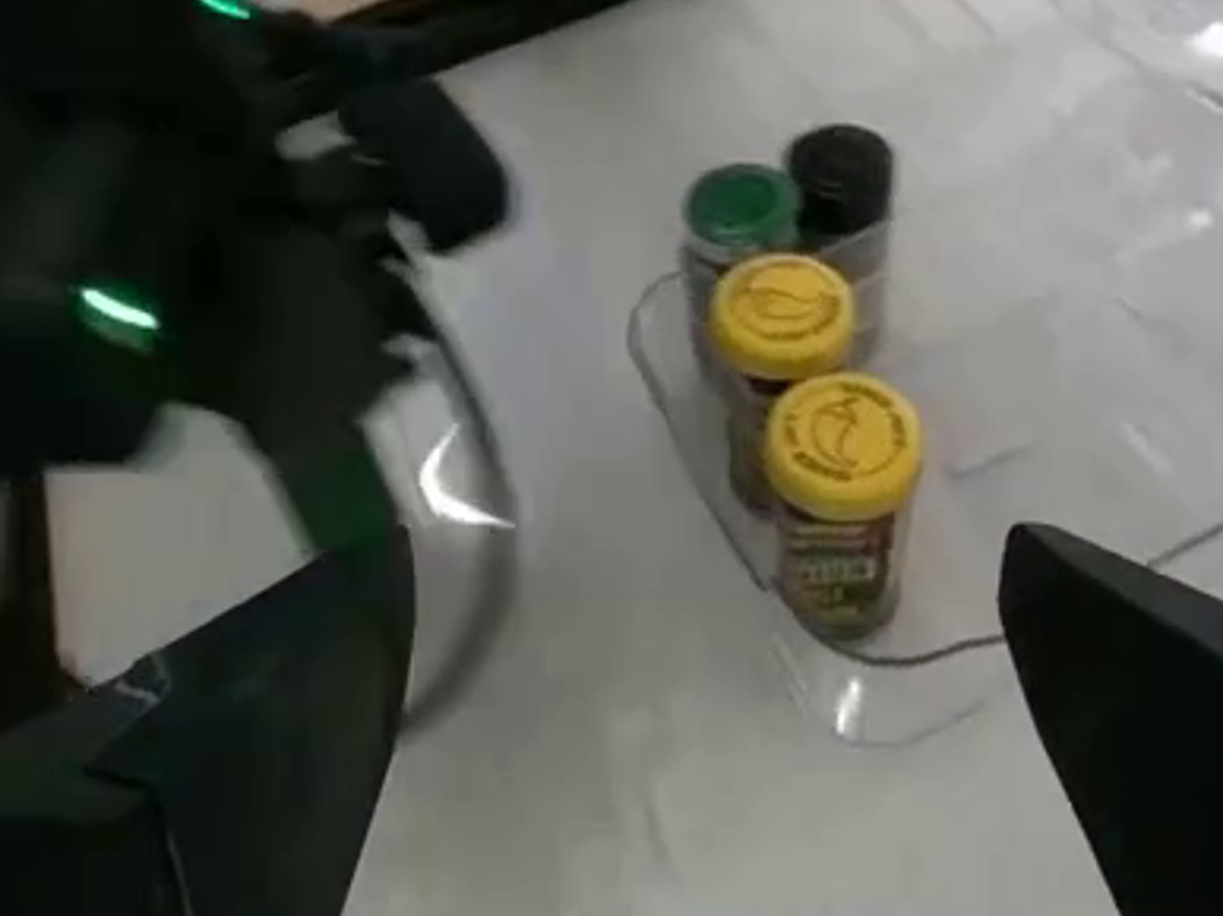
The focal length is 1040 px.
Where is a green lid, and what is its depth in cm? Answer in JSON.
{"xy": [744, 203], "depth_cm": 39.6}
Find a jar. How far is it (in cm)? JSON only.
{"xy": [842, 456], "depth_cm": 31.7}
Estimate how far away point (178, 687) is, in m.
0.07
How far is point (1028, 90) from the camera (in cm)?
57.4
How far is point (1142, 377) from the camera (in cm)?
45.4
